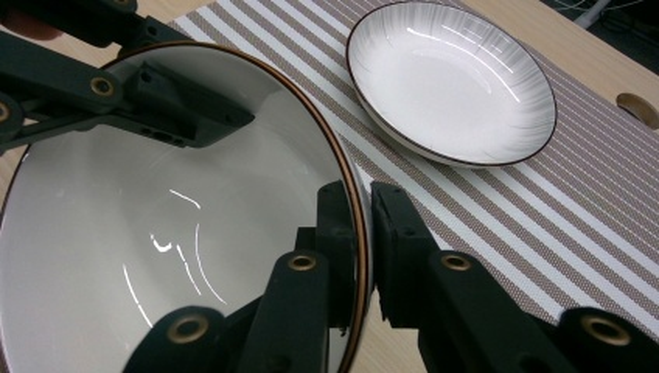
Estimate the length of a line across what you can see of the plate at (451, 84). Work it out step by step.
Actual size ≈ 17.9 cm
Opposite edges: (350, 35), (551, 136)
Size in the image = √((551 - 350)² + (136 - 35)²) = 225 px
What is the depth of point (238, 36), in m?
0.30
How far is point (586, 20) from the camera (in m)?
1.61
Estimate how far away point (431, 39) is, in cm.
32.6
